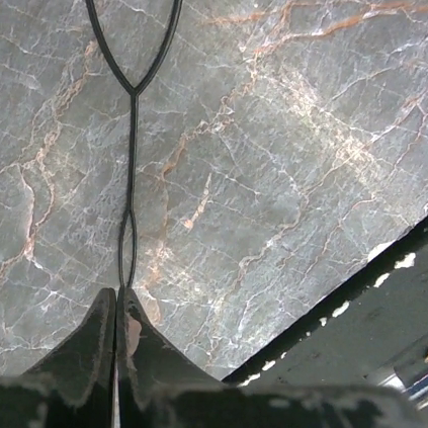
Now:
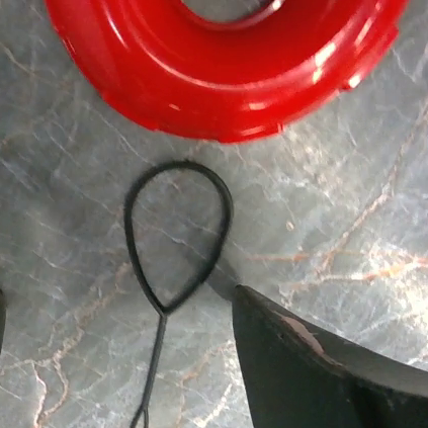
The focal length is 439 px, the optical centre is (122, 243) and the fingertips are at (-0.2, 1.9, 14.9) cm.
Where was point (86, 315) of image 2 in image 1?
[62, 104]
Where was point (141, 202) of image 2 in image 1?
out of view
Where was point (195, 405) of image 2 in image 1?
[179, 201]
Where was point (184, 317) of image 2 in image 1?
[154, 97]
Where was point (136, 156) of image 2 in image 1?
out of view
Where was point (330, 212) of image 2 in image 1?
out of view
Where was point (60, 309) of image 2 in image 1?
[37, 100]
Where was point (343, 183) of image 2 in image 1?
out of view
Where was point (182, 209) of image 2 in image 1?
out of view
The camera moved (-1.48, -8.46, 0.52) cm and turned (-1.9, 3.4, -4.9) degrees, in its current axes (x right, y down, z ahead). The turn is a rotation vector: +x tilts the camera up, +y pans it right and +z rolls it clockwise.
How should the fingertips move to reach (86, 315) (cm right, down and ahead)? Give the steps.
Same point in image 1: (62, 104)
Lens distortion: small
Without the rotation = (62, 104) rotated by (1.9, -3.4, 4.9) degrees = (47, 81)
Parallax in y = 81 - 315 = -234 px
Pixels from centre = 81 - 243 = -162 px
Depth = (focal length · move down - pixels from centre · move ahead) / parallax = (439 · (-8.46) - (-162) · 0.52) / (-234) = (-3713.94 - (-84.24)) / (-234) = -3629.7 / (-234) = 15.5 cm
Right of the camera = (x - centre x) · depth / focal length = (86 - 122) · 15.5 / 439 = -1.3 cm
Down from the camera = (y - centre y) · depth / focal length = (315 - 243) · 15.5 / 439 = 2.5 cm
From the fingertips = (right, down, depth) - fingertips = (-1.3, 2.5, 15.5) - (-0.2, 1.9, 14.9) = (-1.1, 0.6, 0.6) cm
If I closed now, would that point be between the fingertips? yes
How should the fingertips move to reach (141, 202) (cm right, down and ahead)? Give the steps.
Same point in image 1: out of view, so can't triangulate
Estimated depth ≈ 13.8 cm
Right of the camera = (x - centre x) · depth / focal length = (141 - 122) · 13.8 / 439 = 0.6 cm
Down from the camera = (y - centre y) · depth / focal length = (202 - 243) · 13.8 / 439 = -1.3 cm
From the fingertips = (right, down, depth) - fingertips = (0.6, -1.3, 13.8) - (-0.2, 1.9, 14.9) = (0.8, -3.2, -1.1) cm
If I closed now, would that point be between the fingertips? no
